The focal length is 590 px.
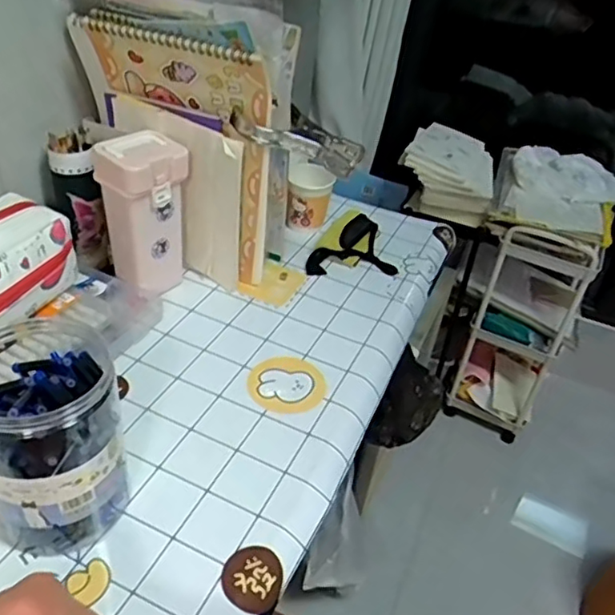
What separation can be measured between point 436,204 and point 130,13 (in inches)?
36.10

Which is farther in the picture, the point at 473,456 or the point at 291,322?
the point at 473,456

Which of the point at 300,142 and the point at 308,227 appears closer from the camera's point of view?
the point at 300,142

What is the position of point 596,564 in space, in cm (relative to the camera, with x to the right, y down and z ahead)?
(61.4, 54.7, 126.1)

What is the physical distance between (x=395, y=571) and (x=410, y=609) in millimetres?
96

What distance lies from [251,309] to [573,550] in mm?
1376

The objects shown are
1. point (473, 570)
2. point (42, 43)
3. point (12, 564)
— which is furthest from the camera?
point (473, 570)

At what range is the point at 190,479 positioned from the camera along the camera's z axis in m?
0.512

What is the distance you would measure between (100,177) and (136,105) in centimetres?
9.5

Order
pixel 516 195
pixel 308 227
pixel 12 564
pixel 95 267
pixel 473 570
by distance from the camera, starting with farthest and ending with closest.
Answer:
pixel 473 570 > pixel 516 195 > pixel 308 227 > pixel 95 267 > pixel 12 564

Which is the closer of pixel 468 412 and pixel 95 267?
pixel 95 267

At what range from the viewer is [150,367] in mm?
615

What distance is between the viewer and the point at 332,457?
0.554 m

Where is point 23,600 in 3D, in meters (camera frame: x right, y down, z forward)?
(-0.156, 0.162, 0.327)

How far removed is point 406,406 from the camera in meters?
0.836

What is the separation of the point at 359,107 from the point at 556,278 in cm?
68.5

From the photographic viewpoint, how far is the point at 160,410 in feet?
1.866

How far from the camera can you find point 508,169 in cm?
143.8

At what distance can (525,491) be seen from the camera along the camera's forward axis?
160.0 cm

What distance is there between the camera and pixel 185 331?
0.665 meters

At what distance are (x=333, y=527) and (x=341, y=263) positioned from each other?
0.508 metres

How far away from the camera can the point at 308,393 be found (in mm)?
609

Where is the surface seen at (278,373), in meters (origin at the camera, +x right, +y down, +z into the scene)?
(-0.031, 0.070, 0.626)
